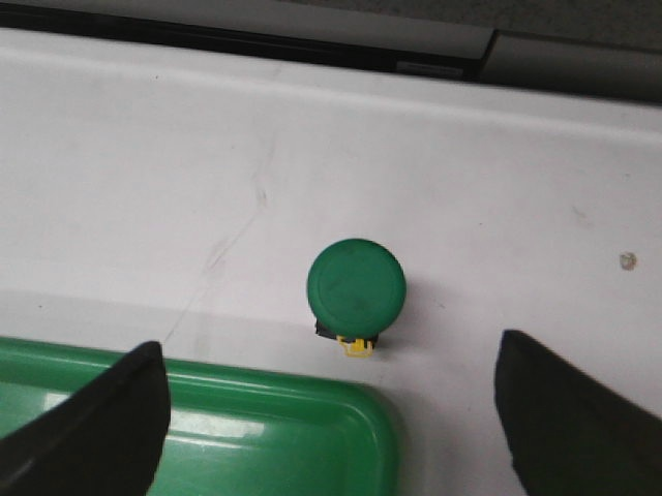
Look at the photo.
fingertips to the green button, forward component along the approach axis only?
=> 6.7 cm or so.
how far sideways is the green button from the tool tip
=> Close to 0.9 cm to the right.
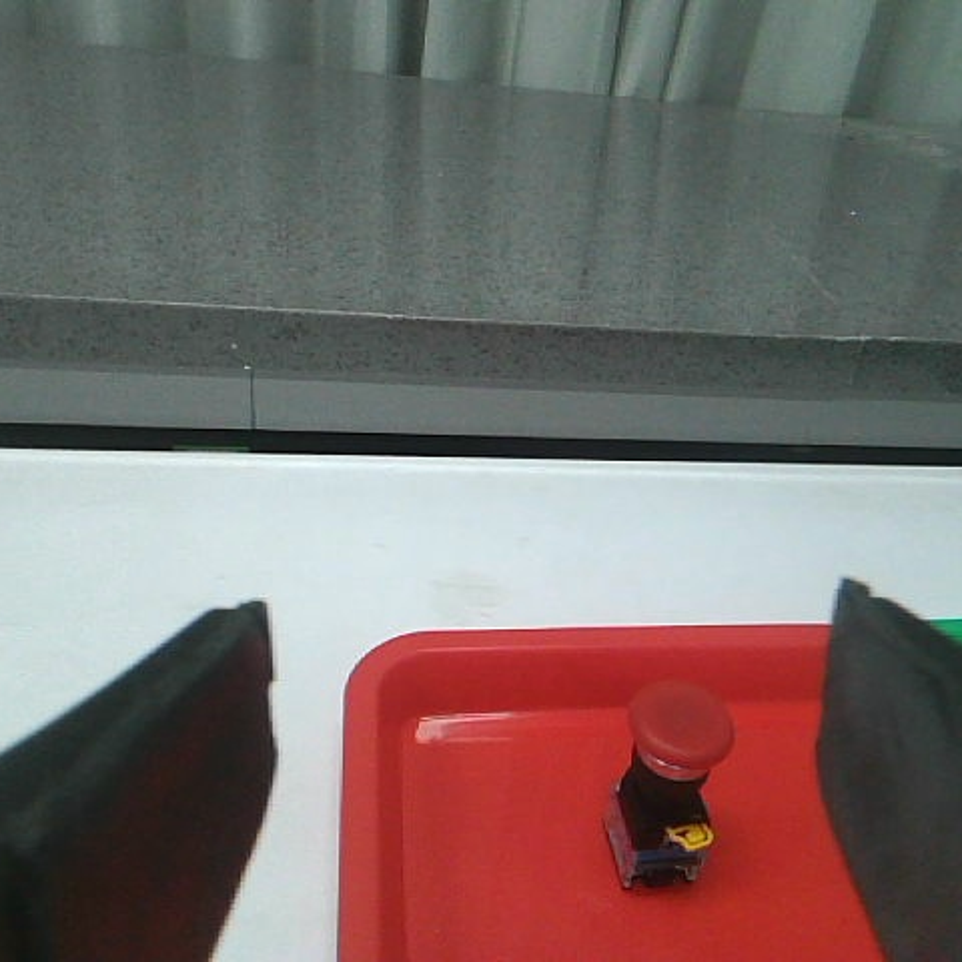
fingertips to the red button seen at (x=676, y=788), forward component along the approach axis only?
=> 19.4 cm or so.
how far sideways is the red button seen at (x=676, y=788) from the tool tip
=> Close to 5.0 cm to the right.
